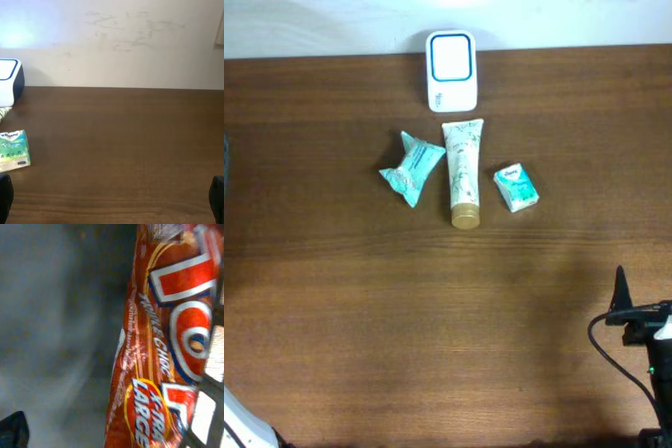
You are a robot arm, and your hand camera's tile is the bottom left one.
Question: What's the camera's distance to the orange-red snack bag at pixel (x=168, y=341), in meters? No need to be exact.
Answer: 0.09 m or so.

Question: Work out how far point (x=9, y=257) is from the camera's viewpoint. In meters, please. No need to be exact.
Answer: 0.10 m or so.

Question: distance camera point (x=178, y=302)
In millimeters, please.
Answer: Depth: 88 mm.

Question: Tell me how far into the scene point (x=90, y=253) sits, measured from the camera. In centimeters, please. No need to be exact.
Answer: 11 cm or so.

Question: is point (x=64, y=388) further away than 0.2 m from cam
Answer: nope

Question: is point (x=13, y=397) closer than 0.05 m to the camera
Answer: nope

